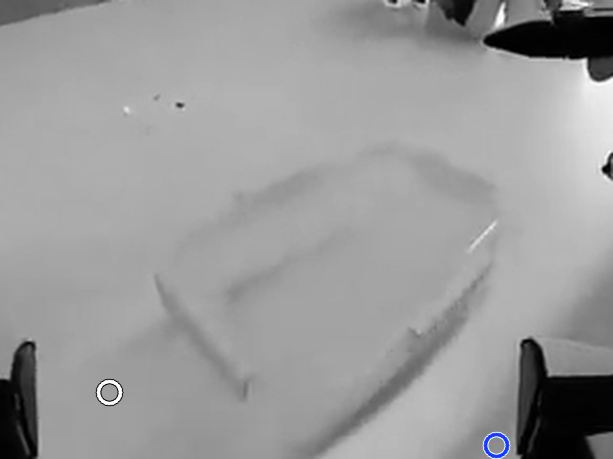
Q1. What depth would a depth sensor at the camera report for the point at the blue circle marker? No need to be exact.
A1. about 19 centimetres

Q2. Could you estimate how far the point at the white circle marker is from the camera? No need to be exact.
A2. about 21 centimetres

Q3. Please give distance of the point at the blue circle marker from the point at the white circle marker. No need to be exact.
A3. about 20 centimetres

